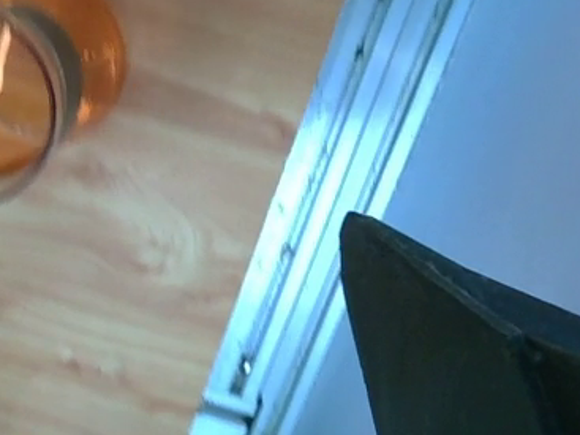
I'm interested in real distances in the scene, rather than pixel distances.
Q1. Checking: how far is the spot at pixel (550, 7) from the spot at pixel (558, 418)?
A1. 27.6 cm

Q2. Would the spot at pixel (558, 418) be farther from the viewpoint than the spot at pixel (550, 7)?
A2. No

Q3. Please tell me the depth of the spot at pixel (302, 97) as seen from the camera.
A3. 35.3 cm

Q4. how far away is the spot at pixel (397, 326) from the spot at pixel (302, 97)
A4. 24.3 cm

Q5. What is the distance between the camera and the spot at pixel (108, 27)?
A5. 32.5 cm

